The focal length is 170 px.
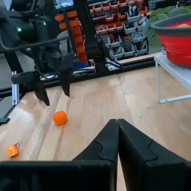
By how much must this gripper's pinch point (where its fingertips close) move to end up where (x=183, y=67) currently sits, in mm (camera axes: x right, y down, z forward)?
(152, -72, 209)

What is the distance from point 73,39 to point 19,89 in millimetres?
2137

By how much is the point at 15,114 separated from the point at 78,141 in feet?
1.060

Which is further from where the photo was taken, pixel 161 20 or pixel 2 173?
pixel 161 20

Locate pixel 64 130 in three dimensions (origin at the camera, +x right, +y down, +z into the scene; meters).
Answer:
(-0.083, 0.095, 0.465)

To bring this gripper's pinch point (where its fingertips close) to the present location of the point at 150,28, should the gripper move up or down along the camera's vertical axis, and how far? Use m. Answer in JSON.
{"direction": "up", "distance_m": 0.256}

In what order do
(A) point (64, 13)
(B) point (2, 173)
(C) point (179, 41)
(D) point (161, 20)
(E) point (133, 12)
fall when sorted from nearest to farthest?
1. (B) point (2, 173)
2. (C) point (179, 41)
3. (D) point (161, 20)
4. (E) point (133, 12)
5. (A) point (64, 13)

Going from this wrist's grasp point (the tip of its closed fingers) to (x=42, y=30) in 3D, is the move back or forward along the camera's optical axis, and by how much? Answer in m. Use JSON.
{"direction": "forward", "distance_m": 0.283}

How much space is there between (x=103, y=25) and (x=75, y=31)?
1.803 ft

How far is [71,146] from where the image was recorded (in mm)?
402

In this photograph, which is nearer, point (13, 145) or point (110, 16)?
point (13, 145)

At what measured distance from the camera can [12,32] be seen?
331 mm

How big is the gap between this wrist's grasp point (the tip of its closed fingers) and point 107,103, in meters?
0.438

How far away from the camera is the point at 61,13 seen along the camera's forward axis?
2569 millimetres

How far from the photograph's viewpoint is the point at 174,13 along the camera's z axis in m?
0.553

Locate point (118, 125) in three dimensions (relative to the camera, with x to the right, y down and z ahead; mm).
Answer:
(12, 16, 93)

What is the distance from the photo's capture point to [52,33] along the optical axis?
1.329ft

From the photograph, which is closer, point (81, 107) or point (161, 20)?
point (161, 20)

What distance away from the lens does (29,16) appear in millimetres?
369

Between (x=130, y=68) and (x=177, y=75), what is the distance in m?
0.451

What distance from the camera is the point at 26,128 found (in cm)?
51.5

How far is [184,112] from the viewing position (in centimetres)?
42.4

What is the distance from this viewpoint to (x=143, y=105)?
19.25 inches

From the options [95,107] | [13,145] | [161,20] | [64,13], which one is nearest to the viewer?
[161,20]

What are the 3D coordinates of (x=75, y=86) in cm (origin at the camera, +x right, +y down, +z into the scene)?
(-8.7, -3.9, 73.5)

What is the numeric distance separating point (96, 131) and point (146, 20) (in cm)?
213.3

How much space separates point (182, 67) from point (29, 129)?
437 millimetres
